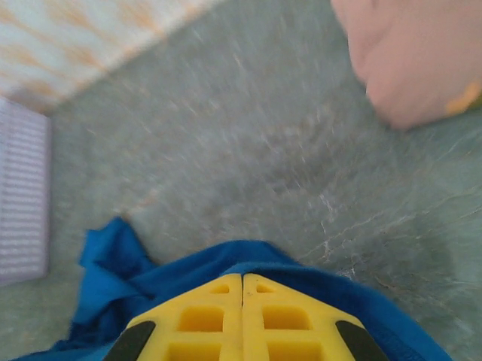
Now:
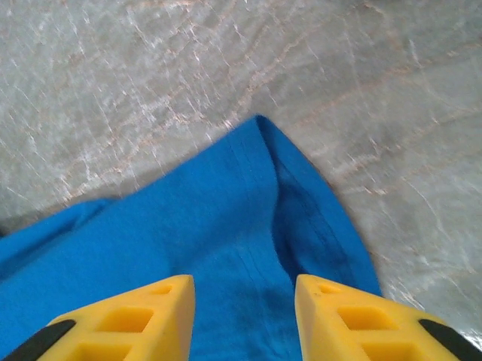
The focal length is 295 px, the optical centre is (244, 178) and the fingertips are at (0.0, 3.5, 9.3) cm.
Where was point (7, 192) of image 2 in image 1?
[163, 236]
